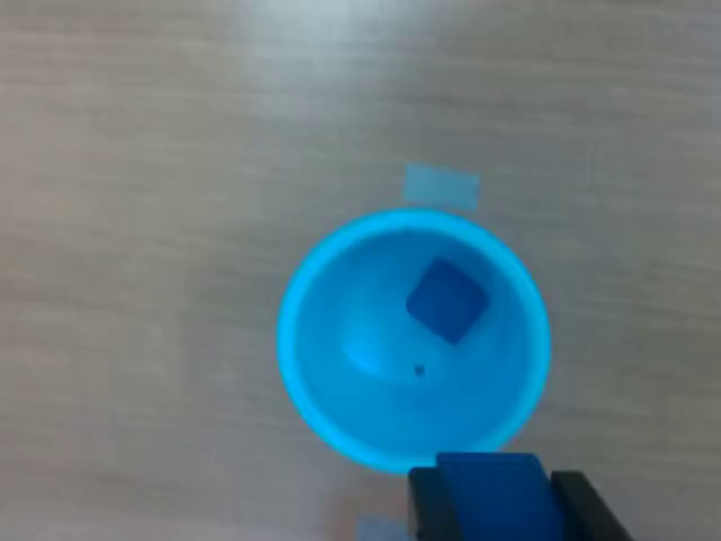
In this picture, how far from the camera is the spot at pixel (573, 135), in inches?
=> About 11.8 inches.
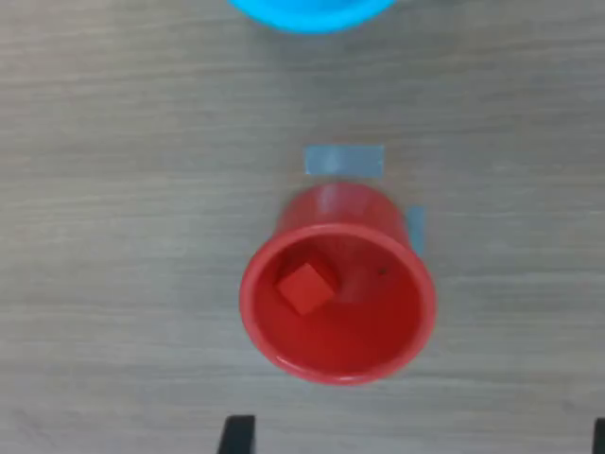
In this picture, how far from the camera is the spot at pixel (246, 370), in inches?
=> About 15.7 inches.
